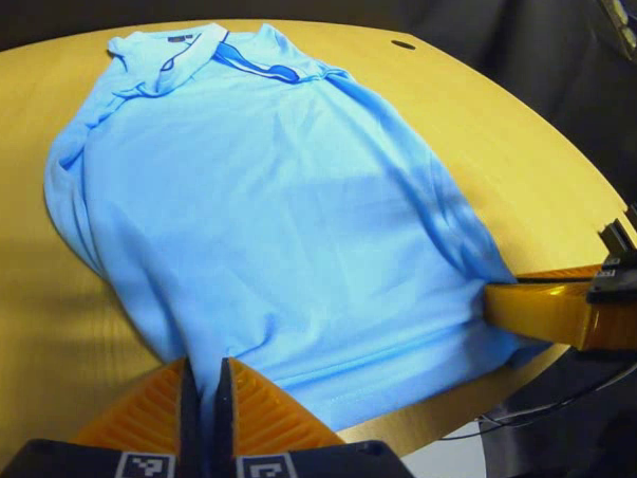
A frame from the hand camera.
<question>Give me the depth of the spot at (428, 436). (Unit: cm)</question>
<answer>~13.8 centimetres</answer>
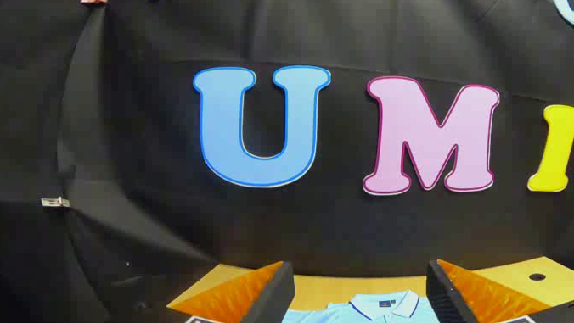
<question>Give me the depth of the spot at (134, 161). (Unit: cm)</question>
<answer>~71.9 centimetres</answer>
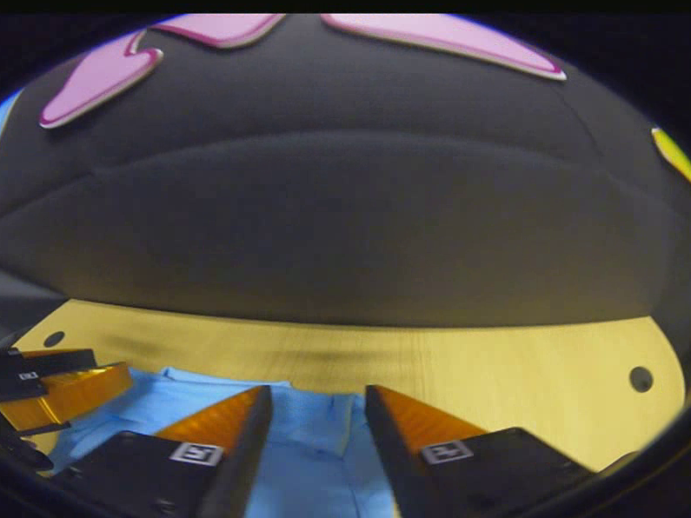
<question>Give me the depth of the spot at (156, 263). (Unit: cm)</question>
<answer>~24.9 centimetres</answer>
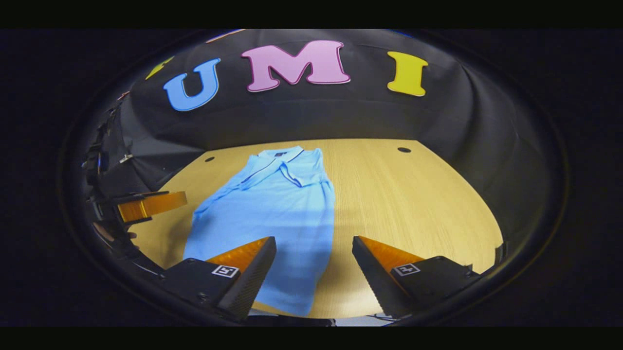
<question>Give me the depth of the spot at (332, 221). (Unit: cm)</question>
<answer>~27.7 centimetres</answer>
